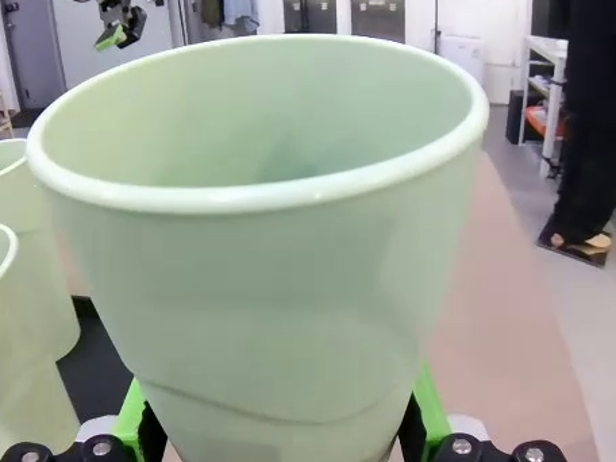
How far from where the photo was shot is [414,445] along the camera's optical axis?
11.2cm

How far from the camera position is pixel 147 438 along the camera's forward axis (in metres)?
0.105

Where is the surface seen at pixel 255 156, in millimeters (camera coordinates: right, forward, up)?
(-13, 123, 19)

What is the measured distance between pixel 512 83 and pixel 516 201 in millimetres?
1677

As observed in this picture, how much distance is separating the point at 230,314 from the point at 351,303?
0.053 ft

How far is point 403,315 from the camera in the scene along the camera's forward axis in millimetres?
73

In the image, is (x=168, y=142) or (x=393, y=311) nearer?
(x=393, y=311)

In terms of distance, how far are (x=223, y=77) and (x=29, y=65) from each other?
5.207 m

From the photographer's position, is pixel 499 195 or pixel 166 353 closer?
pixel 166 353

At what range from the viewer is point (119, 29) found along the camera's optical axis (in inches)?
18.25

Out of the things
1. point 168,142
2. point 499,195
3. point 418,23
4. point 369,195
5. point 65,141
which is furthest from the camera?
point 418,23

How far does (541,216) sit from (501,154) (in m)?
0.806

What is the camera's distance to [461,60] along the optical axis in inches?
134.30

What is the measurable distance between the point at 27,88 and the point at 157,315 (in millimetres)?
5335

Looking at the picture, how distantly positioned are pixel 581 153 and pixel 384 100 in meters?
2.017

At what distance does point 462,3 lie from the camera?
334.9 cm

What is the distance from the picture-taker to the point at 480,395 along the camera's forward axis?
0.991 feet

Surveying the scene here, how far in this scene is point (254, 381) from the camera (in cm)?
7.2

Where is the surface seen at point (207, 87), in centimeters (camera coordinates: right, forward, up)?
(-2.4, 11.3, 3.5)

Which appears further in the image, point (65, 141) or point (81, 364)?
point (81, 364)

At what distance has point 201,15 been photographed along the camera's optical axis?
11.529ft

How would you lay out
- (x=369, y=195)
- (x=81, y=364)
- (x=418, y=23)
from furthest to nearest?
(x=418, y=23)
(x=81, y=364)
(x=369, y=195)

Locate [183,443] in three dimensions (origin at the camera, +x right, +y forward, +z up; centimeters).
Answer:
(-2.7, 9.8, -4.7)
